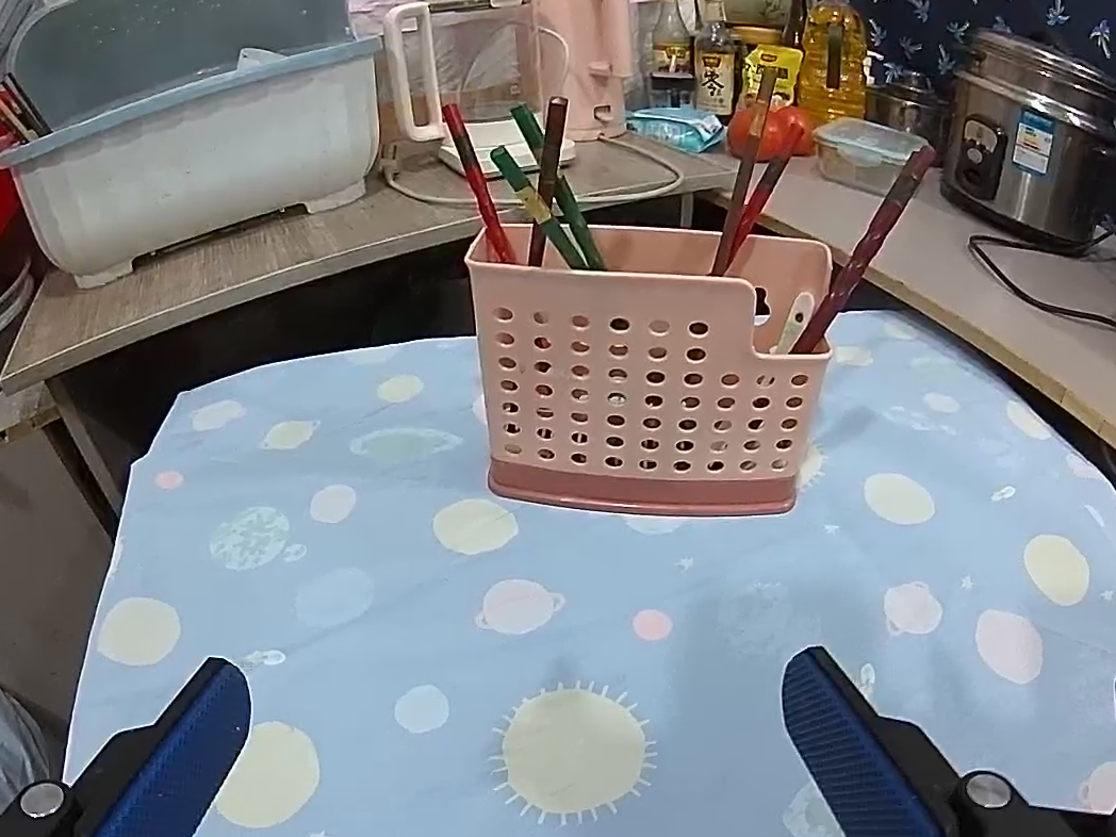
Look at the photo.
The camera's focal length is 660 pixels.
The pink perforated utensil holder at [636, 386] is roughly 17.9cm across.
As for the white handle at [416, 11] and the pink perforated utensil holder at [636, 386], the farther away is the white handle.
